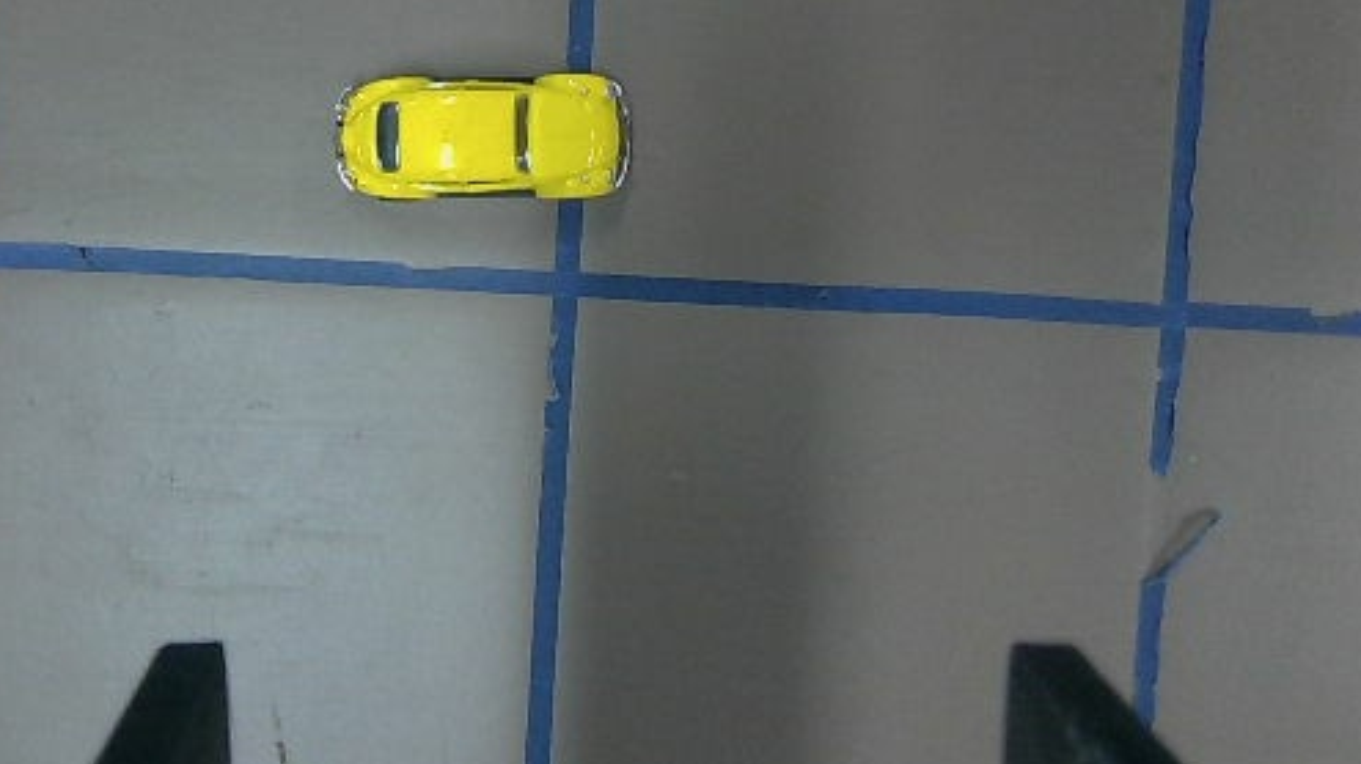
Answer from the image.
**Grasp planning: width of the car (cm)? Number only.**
4

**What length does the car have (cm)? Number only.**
11

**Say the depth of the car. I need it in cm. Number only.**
47

